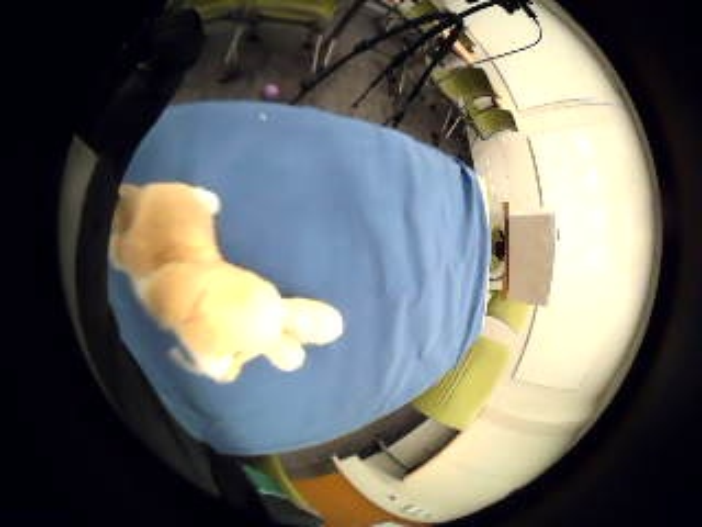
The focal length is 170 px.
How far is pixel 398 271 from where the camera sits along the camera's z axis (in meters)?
0.195

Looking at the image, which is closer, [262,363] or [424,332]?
[262,363]

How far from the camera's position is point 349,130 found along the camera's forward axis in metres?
0.152

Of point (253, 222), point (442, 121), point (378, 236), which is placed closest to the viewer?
point (253, 222)

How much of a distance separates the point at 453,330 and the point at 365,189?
31.6 centimetres

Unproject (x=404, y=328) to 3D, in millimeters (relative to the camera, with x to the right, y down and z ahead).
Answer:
(67, 103, 211)

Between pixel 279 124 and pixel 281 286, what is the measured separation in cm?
14.7

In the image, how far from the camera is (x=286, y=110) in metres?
0.118

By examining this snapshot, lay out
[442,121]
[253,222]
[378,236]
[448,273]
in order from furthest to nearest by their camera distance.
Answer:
[442,121], [448,273], [378,236], [253,222]

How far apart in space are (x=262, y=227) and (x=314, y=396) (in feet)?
0.635

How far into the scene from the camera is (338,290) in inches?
6.12

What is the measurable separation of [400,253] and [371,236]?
0.047 metres

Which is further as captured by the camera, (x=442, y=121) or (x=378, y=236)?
(x=442, y=121)

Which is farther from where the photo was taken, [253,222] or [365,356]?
[365,356]

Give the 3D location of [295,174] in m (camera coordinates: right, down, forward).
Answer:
(-0.053, -0.069, 0.130)

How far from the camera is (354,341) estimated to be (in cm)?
17.2

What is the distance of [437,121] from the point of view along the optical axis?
1476mm

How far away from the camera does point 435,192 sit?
0.744 feet

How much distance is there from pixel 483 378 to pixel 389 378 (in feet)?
2.582

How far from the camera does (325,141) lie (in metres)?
0.141

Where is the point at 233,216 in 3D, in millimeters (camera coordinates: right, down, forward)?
(-93, -28, 106)

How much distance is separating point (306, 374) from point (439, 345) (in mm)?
250

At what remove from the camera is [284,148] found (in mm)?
123
